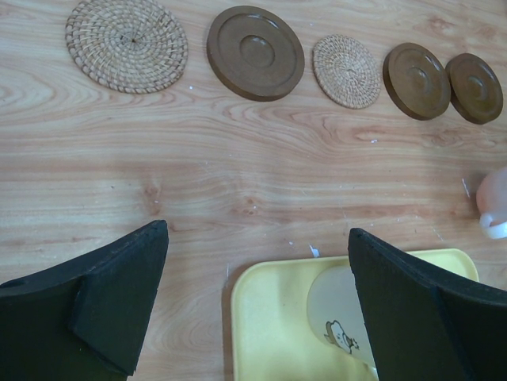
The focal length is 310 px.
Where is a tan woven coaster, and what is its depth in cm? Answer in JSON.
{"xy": [127, 44], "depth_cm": 28.9}
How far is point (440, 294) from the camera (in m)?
0.074
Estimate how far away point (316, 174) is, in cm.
33.7
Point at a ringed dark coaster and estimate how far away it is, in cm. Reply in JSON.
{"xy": [478, 95], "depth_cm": 45.3}
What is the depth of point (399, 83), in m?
0.399
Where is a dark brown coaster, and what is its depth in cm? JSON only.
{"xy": [256, 55], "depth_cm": 33.3}
